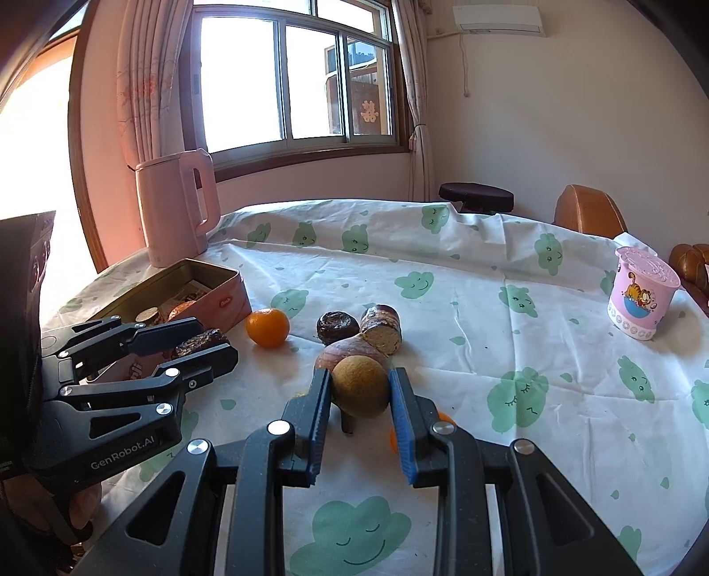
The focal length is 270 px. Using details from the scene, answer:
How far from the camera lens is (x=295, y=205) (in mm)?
467

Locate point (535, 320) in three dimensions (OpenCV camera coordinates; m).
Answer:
(0.186, 0.015, 0.241)

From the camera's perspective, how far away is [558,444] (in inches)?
5.07

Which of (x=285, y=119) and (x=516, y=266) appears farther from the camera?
(x=285, y=119)

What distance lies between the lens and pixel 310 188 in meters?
1.503

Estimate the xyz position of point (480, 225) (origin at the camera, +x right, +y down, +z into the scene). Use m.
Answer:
(0.177, -0.115, 0.352)

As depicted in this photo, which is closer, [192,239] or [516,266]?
[516,266]

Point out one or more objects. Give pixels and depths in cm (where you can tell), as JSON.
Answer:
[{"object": "purple-red fruit", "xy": [344, 352]}, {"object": "small tan round fruit", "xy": [360, 387], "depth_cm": 10.9}]

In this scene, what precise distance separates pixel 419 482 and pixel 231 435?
0.149 metres

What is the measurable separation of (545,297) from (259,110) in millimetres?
1579

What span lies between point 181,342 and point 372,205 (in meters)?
0.353

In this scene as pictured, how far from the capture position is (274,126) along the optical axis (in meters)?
1.265

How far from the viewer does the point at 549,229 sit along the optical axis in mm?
318

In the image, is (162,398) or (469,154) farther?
(469,154)

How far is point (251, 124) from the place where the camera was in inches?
45.47

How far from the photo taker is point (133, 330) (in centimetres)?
13.2

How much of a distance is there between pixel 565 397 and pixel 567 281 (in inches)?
8.17

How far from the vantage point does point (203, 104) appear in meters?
0.889
